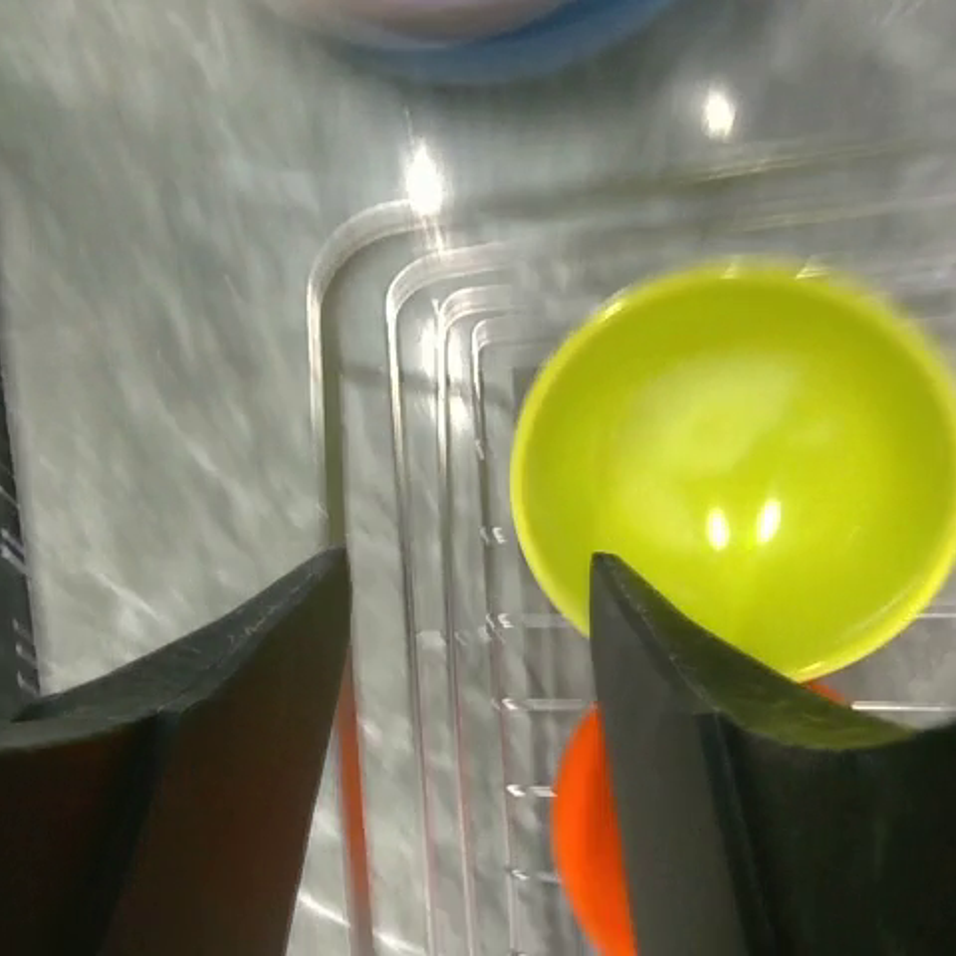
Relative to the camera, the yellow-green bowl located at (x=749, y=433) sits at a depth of 22 centimeters.
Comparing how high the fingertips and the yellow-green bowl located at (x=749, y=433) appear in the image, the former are lower.
